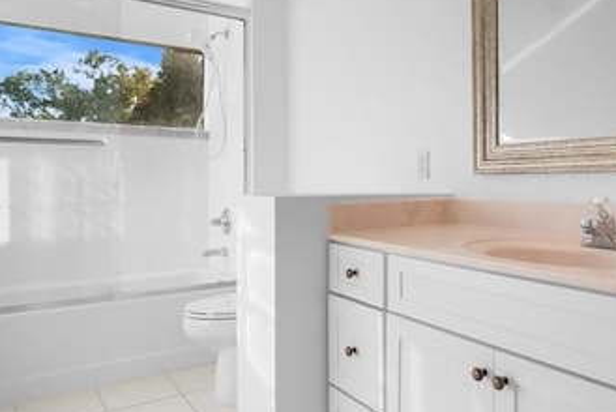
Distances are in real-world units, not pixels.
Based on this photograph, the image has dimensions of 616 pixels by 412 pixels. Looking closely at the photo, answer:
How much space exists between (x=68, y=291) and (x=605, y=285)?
2.67 meters

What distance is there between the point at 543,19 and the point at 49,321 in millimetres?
2485

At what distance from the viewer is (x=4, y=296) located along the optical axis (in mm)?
2689

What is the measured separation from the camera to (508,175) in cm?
160

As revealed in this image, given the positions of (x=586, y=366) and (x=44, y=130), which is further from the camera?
(x=44, y=130)

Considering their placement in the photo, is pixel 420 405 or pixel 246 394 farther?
pixel 246 394

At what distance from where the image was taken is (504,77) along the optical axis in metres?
1.59

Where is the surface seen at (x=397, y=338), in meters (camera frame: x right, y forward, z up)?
(0.24, 1.28, -0.34)

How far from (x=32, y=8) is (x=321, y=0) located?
61.9 inches

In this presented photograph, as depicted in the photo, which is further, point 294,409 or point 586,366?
point 294,409

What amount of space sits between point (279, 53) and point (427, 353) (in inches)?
83.6

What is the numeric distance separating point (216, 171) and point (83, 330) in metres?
1.14

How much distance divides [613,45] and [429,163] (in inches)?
31.3

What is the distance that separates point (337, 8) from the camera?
7.92 feet

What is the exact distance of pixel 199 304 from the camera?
2.41 m

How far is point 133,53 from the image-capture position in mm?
3044

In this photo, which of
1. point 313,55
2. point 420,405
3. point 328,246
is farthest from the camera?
point 313,55

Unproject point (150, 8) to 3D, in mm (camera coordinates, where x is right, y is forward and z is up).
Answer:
(-889, 2951, 1156)

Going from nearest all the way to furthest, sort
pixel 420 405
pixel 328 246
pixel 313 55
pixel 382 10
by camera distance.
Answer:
pixel 420 405 → pixel 328 246 → pixel 382 10 → pixel 313 55

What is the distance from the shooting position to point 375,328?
1349 mm

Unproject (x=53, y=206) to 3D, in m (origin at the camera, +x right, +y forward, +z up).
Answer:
(-1.35, 2.89, 0.01)

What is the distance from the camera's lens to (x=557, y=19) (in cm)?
143

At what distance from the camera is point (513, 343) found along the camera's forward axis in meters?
0.97
